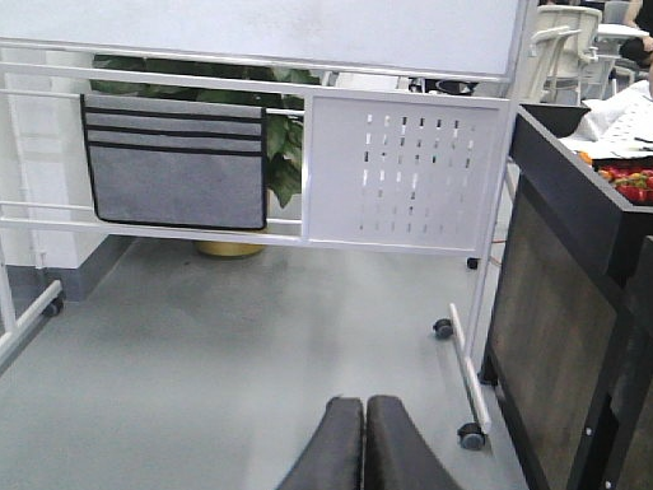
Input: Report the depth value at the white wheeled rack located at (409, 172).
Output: 1.48 metres.
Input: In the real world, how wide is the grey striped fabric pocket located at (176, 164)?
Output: 0.41 metres.
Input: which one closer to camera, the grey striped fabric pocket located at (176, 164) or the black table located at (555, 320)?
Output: The black table.
